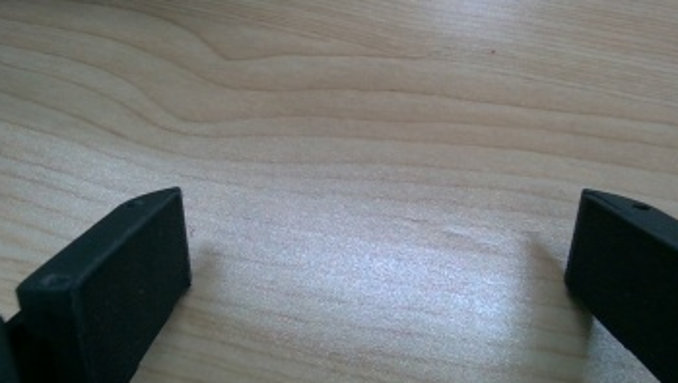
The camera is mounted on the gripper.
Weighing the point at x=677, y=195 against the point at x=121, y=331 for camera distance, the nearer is the point at x=121, y=331.
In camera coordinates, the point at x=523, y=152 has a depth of 147 millimeters.
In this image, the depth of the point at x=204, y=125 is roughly 151 millimeters.
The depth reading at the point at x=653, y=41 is 169 millimeters.
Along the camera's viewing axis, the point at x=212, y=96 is 156 millimeters out.
